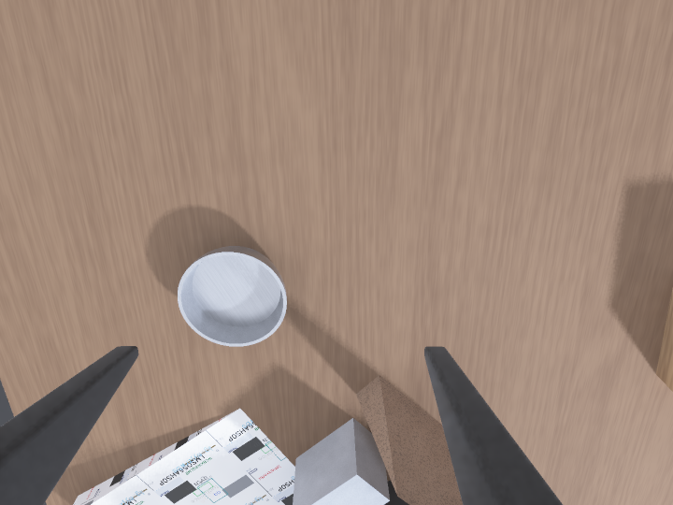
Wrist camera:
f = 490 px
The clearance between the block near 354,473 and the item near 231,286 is 105mm.
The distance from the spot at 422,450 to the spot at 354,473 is 48mm.
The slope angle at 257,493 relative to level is 8 deg.
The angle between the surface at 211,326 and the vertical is 13 deg.
